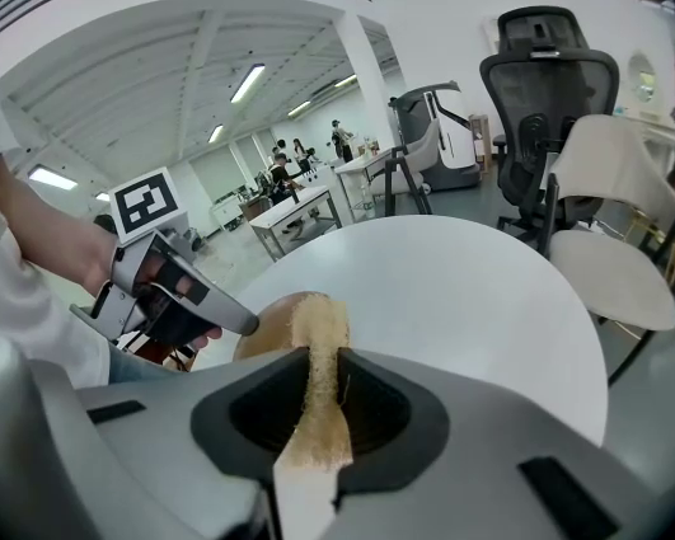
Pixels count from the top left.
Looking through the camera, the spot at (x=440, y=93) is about 47.9 inches away.
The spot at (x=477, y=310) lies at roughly 6.7 inches from the camera.
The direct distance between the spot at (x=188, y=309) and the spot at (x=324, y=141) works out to 214.4 inches.
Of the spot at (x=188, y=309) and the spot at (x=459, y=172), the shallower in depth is the spot at (x=188, y=309).
